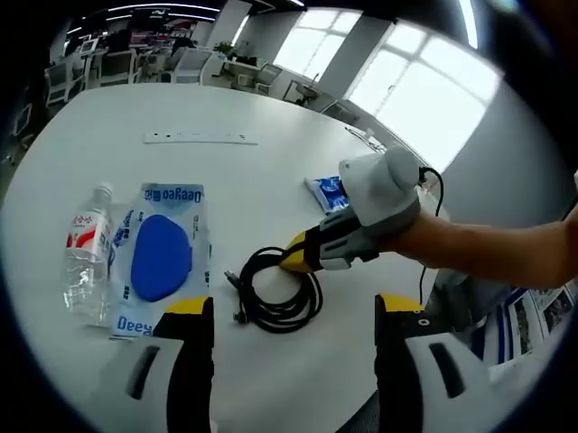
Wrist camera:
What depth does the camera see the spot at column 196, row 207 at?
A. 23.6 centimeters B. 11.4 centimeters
A

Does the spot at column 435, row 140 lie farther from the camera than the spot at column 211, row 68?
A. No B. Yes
A

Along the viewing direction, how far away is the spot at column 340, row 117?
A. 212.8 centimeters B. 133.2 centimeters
A

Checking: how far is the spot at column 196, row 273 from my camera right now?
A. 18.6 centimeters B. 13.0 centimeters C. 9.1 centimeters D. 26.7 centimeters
A

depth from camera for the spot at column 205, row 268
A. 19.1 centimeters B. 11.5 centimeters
A

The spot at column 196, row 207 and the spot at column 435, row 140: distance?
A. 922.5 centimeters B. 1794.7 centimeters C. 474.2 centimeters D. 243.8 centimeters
D

